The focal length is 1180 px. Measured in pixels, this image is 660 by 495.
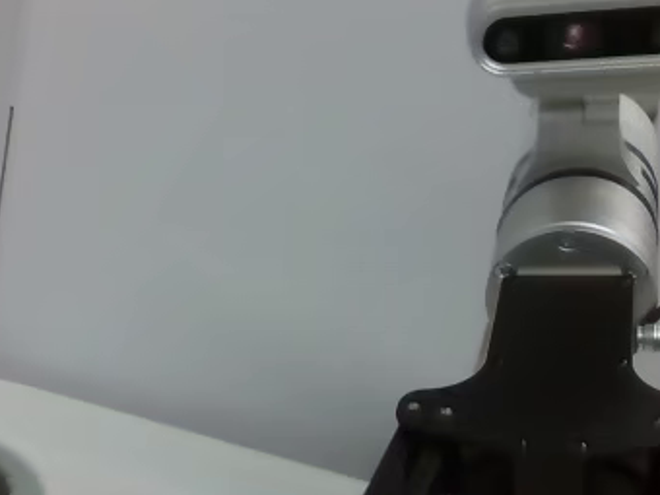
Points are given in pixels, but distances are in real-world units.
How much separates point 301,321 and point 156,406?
136mm

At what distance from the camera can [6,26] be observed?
0.829m

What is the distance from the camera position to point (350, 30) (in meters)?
0.828

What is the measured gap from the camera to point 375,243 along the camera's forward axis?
85.9 centimetres

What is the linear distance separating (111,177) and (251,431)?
22.2 centimetres

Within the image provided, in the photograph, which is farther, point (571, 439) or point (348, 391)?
point (348, 391)

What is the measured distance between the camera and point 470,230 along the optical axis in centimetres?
85.1

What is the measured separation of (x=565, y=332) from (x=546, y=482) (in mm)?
49

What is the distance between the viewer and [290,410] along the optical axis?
893 mm

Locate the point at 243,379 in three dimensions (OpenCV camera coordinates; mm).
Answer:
(-65, 100, 892)

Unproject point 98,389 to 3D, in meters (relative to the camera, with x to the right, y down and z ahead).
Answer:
(-0.181, 0.110, 0.907)

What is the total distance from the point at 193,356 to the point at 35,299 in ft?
0.426

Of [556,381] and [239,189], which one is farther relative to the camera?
[239,189]

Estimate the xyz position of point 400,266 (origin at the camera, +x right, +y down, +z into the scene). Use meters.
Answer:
(0.051, 0.014, 0.861)

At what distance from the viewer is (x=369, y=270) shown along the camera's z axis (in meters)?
0.863

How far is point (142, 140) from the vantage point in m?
0.857

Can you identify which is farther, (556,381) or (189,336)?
(189,336)

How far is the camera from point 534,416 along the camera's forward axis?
393mm

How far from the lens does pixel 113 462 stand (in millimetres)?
794

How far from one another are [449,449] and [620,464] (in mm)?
54

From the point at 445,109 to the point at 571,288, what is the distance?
17.91 inches
